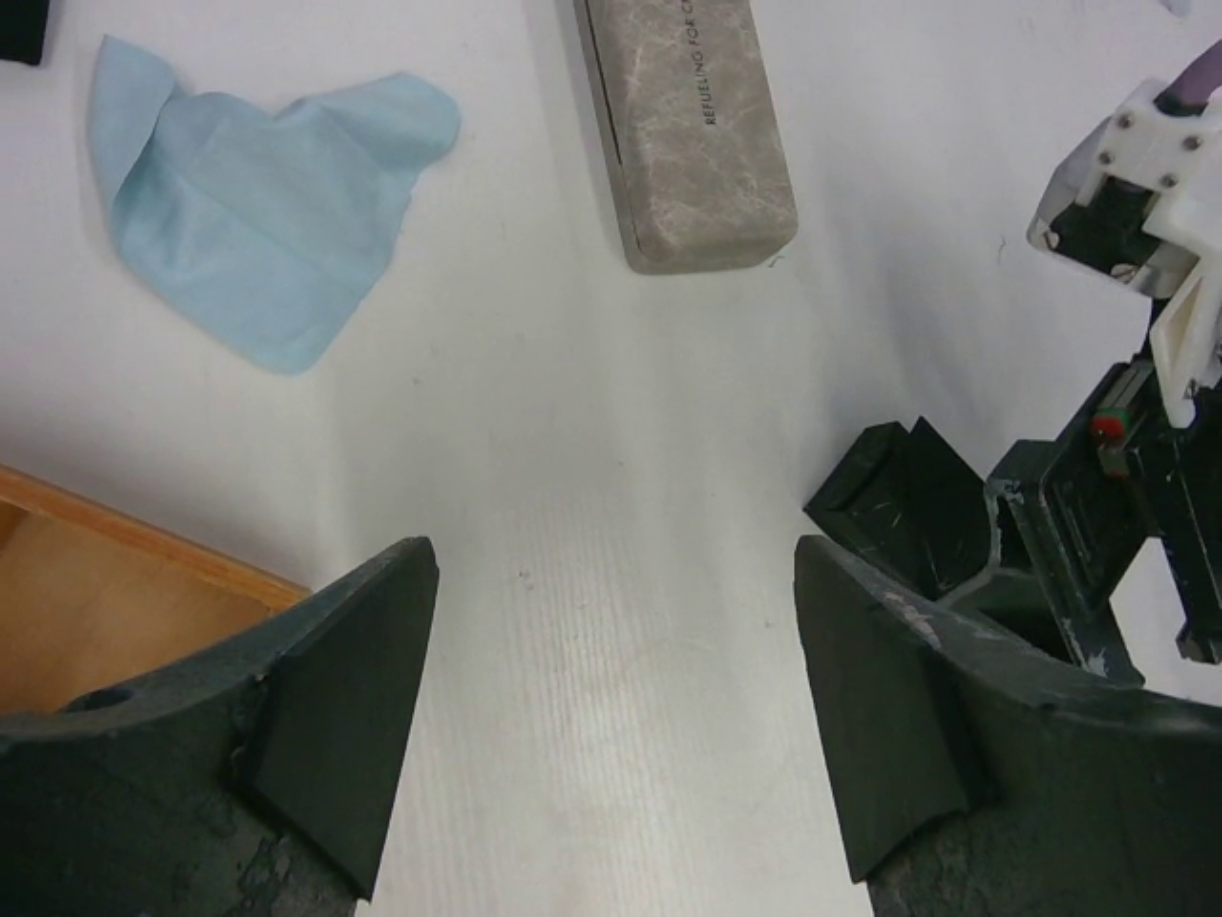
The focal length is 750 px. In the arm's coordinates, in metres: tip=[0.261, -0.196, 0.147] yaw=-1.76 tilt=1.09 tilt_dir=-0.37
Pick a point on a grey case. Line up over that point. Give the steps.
Grey case: at (701, 191)
Where the gripper would land: (495, 573)
Gap right in the image ~ 0.070 m
Gap up in the image ~ 0.145 m
Image right, in the arm's axes = (cos(yaw), sin(yaw)) = (cos(-1.76), sin(-1.76)) = (-0.188, -0.982)
Image up, in the arm's axes = (-sin(yaw), cos(yaw)) = (0.982, -0.188)
Move = gap right * image right + gap up * image up = 0.070 * (-0.188, -0.982) + 0.145 * (0.982, -0.188) = (0.129, -0.096) m
New position = tip + move = (0.261, -0.196) + (0.129, -0.096) = (0.390, -0.292) m
Distance to move = sqrt(0.129**2 + (-0.096)**2) = 0.161 m
Lined up to begin with (within 0.02 m)? 0.161 >= 0.02, so no
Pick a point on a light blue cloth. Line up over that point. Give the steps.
Light blue cloth: at (256, 218)
Where the gripper would land: (495, 573)
Gap right in the image ~ -0.087 m
Gap up in the image ~ 0.121 m
Image right, in the arm's axes = (cos(yaw), sin(yaw)) = (cos(-1.76), sin(-1.76)) = (-0.188, -0.982)
Image up, in the arm's axes = (-sin(yaw), cos(yaw)) = (0.982, -0.188)
Move = gap right * image right + gap up * image up = -0.087 * (-0.188, -0.982) + 0.121 * (0.982, -0.188) = (0.135, 0.063) m
New position = tip + move = (0.261, -0.196) + (0.135, 0.063) = (0.396, -0.133) m
Distance to move = sqrt(0.135**2 + 0.063**2) = 0.149 m
Lined up to begin with (within 0.02 m)? 0.149 >= 0.02, so no
